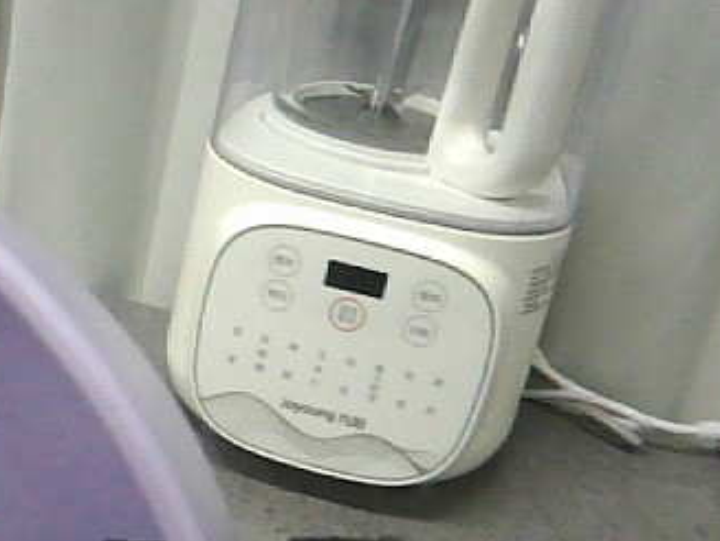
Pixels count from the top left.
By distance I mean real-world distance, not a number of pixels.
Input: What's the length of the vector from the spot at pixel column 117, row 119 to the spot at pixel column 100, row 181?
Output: 4.5 centimeters
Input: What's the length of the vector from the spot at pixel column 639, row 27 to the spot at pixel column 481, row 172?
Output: 17.8 centimeters
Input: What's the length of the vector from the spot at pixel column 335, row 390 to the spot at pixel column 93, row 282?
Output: 28.3 centimeters
